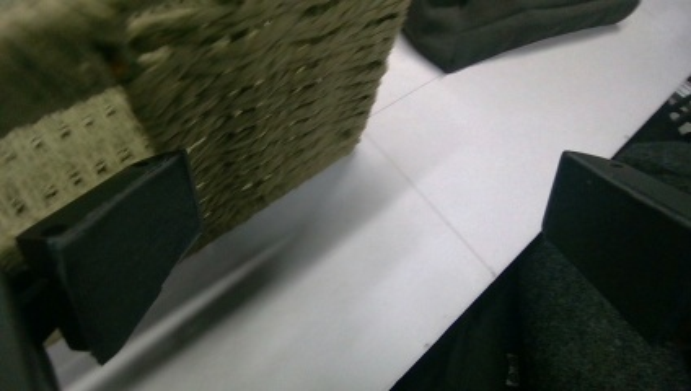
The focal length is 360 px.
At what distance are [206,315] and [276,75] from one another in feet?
0.32

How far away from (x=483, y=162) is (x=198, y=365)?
173 millimetres

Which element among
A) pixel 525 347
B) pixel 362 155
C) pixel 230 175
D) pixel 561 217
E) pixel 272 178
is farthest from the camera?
pixel 525 347

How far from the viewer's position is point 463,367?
0.24 m

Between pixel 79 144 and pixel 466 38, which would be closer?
pixel 79 144

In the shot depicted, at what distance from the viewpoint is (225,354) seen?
0.14m

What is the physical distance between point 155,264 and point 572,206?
3.63 inches

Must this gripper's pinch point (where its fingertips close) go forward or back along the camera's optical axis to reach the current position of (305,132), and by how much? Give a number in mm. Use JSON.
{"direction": "forward", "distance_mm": 34}

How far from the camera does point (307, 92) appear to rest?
0.12 meters

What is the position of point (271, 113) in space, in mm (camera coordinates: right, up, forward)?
(-24, 27, 116)

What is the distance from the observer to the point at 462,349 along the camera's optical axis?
250mm

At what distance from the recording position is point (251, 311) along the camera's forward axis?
145 millimetres

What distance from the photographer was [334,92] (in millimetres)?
132

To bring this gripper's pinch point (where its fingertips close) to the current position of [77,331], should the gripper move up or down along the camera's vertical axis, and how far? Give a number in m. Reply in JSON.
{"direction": "down", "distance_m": 0.026}

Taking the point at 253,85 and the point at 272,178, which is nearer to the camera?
the point at 253,85

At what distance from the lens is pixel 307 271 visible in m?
0.16

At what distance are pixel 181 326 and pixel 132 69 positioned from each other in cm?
10.5

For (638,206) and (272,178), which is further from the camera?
(272,178)

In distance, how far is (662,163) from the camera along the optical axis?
0.768ft

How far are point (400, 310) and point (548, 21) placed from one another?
0.745 feet

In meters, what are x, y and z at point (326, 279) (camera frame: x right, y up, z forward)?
(-0.008, -0.037, 0.156)

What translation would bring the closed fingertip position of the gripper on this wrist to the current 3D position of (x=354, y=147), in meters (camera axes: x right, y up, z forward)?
(0.000, 0.021, 0.082)

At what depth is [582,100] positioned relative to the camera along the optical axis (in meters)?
0.24

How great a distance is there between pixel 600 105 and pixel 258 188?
241 mm

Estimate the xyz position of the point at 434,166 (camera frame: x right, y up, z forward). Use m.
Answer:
(0.049, 0.016, 0.195)

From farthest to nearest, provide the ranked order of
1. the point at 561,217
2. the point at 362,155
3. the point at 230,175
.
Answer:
the point at 362,155
the point at 230,175
the point at 561,217

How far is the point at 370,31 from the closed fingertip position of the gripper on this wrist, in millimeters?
50
